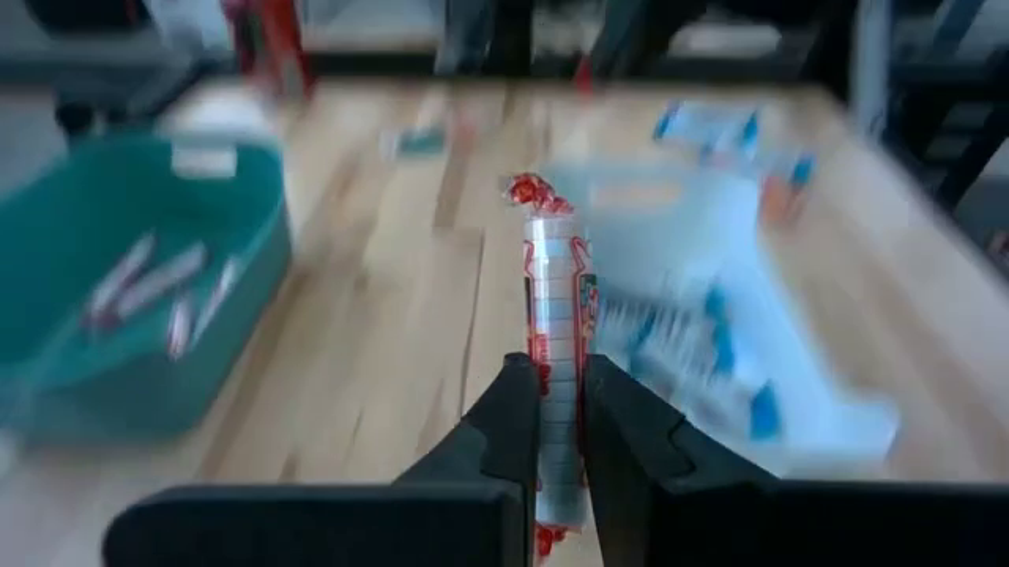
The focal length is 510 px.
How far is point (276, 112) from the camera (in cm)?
54.4
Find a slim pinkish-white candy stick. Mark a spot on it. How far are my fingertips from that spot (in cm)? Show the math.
Where the fingertips would meet: at (556, 377), depth ≈ 11.0 cm
Slim pinkish-white candy stick: at (552, 284), depth ≈ 10.0 cm
Ahead = object depth - fingertip depth = 10.0 - 11.0 = -1.0 cm
Right of the fingertips ≈ -0.2 cm
Down from the fingertips ≈ -2.0 cm
Straight-line distance = sqrt(ahead^2 + right^2 + down^2) = sqrt((-1.0)^2 + (-0.2)^2 + (-2.0)^2) = 2.2 cm
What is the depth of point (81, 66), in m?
2.830
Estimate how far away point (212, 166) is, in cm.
35.8
